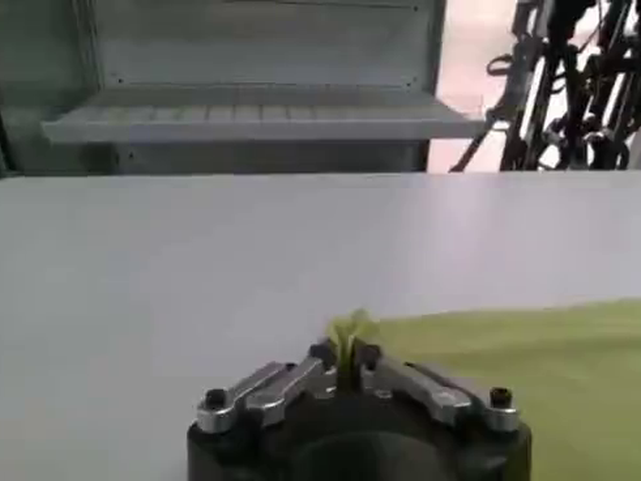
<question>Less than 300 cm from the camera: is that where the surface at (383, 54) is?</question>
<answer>yes</answer>
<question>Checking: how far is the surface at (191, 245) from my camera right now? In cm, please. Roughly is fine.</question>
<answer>31 cm, roughly.</answer>
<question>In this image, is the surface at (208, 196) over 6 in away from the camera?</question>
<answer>yes</answer>
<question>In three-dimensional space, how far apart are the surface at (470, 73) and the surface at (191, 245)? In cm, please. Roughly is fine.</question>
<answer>About 122 cm apart.</answer>
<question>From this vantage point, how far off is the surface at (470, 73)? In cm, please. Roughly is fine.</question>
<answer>128 cm.</answer>
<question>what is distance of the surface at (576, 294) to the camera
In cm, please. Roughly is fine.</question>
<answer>That's 28 cm.</answer>
